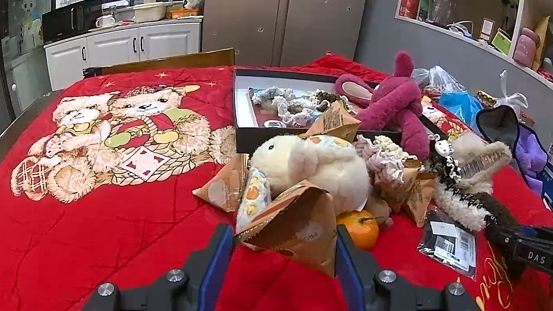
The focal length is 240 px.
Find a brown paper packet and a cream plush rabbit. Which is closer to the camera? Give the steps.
Brown paper packet: pixel (224, 189), depth ≈ 19.3 cm
Cream plush rabbit: pixel (326, 160), depth ≈ 16.9 cm
Comparison: 16.9 < 19.3
Answer: cream plush rabbit
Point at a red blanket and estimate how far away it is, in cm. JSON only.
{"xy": [92, 219], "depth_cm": 16.5}
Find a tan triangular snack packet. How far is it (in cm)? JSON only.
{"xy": [297, 225], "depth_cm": 11.0}
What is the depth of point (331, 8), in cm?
114.6
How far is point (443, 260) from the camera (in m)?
0.17
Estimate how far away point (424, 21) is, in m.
0.86
